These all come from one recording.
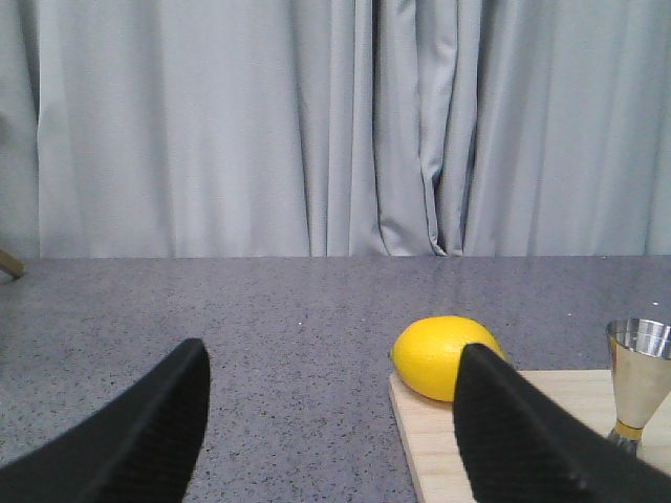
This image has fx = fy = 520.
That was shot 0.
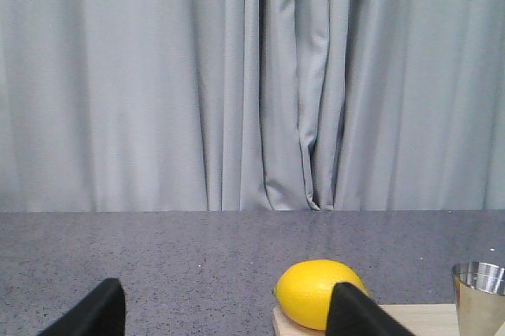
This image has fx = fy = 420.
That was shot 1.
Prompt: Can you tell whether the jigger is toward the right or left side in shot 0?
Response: Right.

